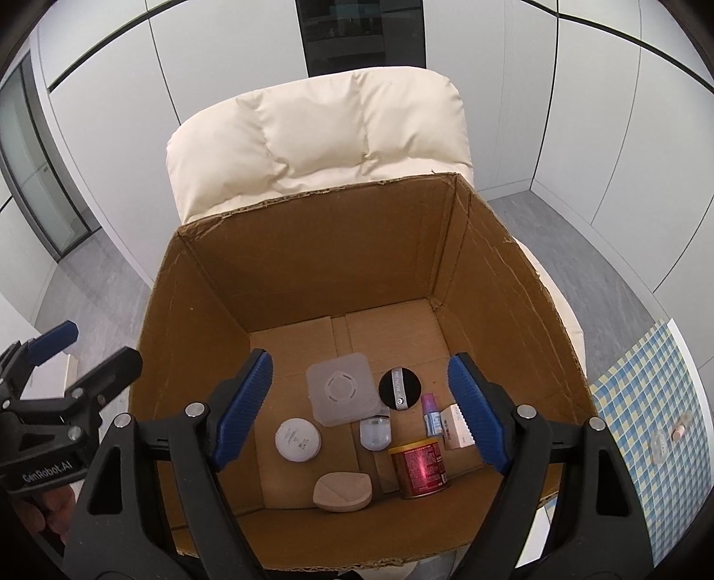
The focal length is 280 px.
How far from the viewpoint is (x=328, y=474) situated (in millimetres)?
255

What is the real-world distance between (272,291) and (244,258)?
2.52 inches

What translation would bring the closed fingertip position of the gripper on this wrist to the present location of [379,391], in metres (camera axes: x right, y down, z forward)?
(0.026, 0.100, 0.194)

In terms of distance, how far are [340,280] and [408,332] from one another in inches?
4.93

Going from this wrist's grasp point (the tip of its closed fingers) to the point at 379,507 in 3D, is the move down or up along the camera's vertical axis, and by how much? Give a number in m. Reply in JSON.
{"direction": "down", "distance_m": 0.188}

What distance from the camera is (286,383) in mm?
345

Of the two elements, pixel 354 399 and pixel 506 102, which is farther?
pixel 506 102

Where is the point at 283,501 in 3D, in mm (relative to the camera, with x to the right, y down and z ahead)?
(-91, 266, 244)

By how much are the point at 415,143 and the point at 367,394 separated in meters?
0.37

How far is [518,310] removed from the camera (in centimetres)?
19.9

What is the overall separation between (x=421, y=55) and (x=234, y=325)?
885 mm

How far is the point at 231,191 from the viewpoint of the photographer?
0.38 metres

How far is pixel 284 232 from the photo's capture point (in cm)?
26.5

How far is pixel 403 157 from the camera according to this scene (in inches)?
16.63

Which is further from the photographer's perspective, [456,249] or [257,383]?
[456,249]

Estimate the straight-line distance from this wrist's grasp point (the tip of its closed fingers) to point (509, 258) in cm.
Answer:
15.0

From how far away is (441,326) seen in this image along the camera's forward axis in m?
0.38

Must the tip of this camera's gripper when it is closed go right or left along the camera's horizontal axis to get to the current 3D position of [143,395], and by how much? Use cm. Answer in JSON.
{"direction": "left", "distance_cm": 15.6}

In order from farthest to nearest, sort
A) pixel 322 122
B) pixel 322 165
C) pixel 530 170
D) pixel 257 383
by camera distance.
pixel 530 170
pixel 322 165
pixel 322 122
pixel 257 383

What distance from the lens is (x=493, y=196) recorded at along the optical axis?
121.9 centimetres

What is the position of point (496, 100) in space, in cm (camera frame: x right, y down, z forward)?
(54.6, -71.8, 81.1)

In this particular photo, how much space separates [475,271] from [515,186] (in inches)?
50.56

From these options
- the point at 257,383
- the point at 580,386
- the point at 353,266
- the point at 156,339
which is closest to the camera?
the point at 257,383

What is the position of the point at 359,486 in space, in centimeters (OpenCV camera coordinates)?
(0.1, 21.4, 22.8)

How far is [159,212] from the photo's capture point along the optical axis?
684 millimetres

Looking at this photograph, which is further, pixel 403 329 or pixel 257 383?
pixel 403 329

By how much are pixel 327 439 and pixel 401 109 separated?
0.49m
